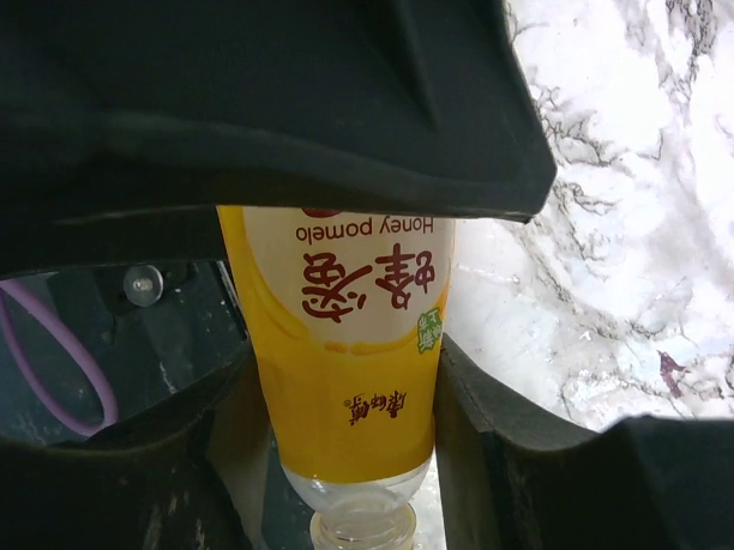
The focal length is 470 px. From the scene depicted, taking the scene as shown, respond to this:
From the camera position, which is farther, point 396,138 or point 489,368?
point 489,368

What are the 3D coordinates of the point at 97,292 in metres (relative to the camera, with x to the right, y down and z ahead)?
(-0.193, 0.013, 0.338)

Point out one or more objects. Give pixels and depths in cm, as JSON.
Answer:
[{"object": "yellow bottle", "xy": [343, 301], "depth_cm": 10.0}]

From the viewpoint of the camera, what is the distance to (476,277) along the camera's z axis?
287 millimetres

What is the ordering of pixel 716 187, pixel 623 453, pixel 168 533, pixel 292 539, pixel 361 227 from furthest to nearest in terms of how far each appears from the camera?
pixel 292 539, pixel 716 187, pixel 361 227, pixel 168 533, pixel 623 453

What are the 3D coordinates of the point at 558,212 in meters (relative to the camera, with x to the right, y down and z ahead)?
(0.114, -0.037, 0.276)

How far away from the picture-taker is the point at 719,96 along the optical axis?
0.845 ft

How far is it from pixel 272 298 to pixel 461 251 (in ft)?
0.662

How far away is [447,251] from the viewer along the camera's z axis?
110 millimetres

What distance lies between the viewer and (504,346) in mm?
284

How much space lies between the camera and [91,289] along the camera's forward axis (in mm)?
339

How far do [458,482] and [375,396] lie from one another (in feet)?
0.092

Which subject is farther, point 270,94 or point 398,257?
point 398,257

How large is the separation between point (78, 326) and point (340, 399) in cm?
31.0

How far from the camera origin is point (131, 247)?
0.416 feet

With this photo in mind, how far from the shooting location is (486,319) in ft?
0.939

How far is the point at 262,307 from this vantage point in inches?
4.18

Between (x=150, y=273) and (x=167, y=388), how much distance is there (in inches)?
3.19
